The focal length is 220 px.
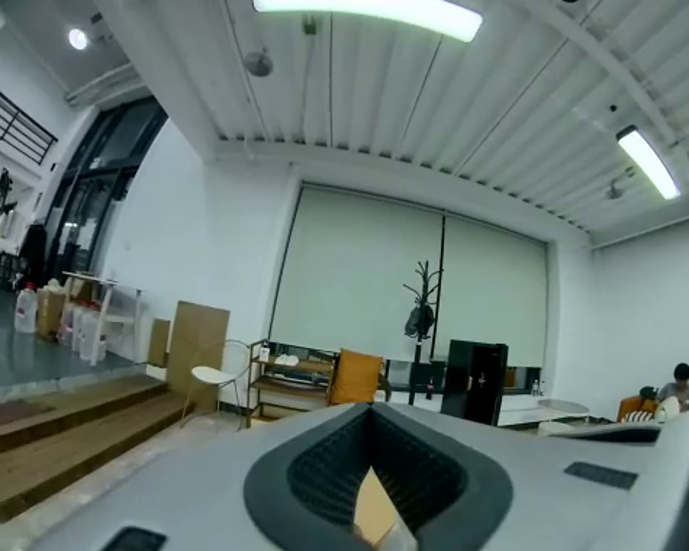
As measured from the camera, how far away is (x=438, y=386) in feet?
6.853

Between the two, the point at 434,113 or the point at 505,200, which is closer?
the point at 434,113

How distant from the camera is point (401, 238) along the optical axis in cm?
245.6

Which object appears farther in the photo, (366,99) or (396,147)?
(396,147)

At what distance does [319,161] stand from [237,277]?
1.490m

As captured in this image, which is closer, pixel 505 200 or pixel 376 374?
pixel 376 374

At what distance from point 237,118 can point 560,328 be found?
4662 millimetres

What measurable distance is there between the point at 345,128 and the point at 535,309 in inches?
127.63

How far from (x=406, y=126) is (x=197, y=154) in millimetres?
2365

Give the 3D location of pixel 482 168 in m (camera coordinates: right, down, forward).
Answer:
(1.528, -1.260, 2.121)

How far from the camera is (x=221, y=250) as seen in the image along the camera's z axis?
2182 mm

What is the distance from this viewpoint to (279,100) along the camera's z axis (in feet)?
6.006

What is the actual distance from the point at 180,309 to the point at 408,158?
294.5 centimetres

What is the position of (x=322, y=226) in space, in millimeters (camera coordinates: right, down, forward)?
(-247, -546, 2467)

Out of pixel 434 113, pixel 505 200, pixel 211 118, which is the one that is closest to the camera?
pixel 434 113

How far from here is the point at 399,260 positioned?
239.6cm

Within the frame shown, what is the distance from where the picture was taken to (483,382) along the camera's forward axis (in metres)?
1.679

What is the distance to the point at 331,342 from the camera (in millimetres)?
2181

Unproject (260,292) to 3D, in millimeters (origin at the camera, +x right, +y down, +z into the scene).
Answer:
(-821, 154, 2099)

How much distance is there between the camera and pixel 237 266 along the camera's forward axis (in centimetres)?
215.0

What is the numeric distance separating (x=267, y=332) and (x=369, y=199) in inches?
73.72

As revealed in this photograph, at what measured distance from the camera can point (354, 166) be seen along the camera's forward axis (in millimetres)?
2296

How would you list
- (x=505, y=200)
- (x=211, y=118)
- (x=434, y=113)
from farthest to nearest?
1. (x=505, y=200)
2. (x=211, y=118)
3. (x=434, y=113)
